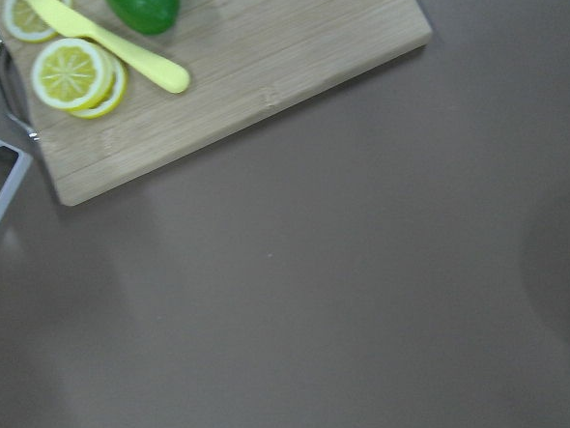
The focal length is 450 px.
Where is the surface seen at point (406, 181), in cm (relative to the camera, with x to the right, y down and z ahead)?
(9.9, -2.7, 36.7)

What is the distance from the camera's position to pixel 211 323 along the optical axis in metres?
0.357

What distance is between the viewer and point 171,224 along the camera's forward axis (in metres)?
0.369

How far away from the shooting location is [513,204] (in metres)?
0.361

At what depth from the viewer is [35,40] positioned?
376 mm

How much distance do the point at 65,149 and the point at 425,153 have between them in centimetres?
29.3

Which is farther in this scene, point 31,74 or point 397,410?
point 31,74

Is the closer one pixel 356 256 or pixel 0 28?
pixel 356 256

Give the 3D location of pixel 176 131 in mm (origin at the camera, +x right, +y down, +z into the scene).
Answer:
(-87, -66, 362)

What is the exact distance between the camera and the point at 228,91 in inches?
14.40

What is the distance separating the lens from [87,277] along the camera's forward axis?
366 millimetres

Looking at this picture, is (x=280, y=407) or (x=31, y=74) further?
(x=31, y=74)

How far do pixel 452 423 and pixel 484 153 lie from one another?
0.215m

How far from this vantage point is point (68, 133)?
36.5 centimetres

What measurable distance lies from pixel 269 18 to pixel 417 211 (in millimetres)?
201

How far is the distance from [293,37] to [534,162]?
223 mm

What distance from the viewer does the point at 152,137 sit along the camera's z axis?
36.2 cm

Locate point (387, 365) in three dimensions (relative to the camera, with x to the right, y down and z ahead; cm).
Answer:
(8.0, 11.8, 34.8)

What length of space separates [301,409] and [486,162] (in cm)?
24.6

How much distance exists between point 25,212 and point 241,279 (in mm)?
188

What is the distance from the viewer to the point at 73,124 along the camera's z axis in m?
0.366
